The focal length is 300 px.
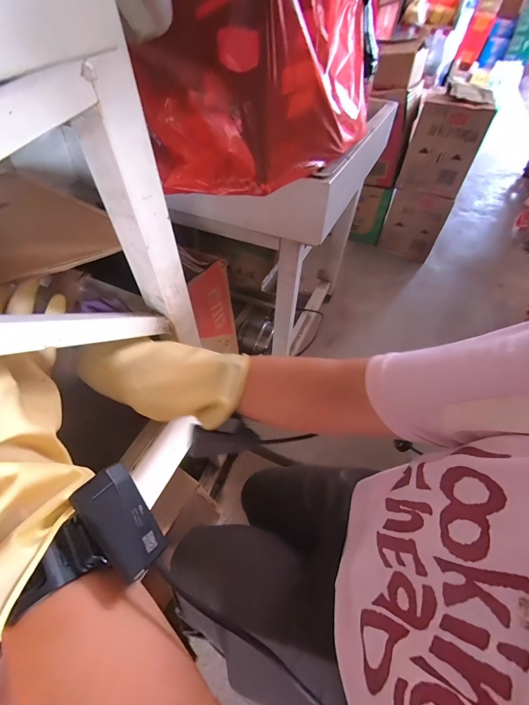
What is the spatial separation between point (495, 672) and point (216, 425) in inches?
9.60

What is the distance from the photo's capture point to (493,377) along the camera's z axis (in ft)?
0.657

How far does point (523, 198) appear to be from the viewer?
67.04 inches

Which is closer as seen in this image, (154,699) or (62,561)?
(154,699)

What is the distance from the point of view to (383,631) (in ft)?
0.683

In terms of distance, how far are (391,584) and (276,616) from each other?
250 mm

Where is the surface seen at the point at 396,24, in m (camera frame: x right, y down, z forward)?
(0.603, -1.496, 1.355)

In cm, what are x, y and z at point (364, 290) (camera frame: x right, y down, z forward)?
(41.7, -25.7, 123.4)

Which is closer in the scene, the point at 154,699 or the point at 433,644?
the point at 154,699

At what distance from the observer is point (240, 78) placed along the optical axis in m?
0.289

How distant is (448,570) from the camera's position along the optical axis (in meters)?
0.205

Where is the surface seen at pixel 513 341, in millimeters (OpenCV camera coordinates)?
(174, -8, 207)

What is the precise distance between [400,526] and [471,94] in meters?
1.353

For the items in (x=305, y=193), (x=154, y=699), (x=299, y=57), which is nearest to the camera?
(x=154, y=699)

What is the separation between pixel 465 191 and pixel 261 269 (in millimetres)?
1528

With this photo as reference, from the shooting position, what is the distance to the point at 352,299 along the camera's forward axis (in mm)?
1216

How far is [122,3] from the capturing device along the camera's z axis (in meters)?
0.198

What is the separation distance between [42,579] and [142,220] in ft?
0.863

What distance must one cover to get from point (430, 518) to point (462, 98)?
1335mm

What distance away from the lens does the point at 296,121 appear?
0.346 m

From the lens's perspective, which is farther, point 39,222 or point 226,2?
point 39,222

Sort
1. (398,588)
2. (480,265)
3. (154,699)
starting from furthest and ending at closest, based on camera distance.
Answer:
(480,265), (398,588), (154,699)

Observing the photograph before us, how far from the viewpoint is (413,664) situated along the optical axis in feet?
0.575
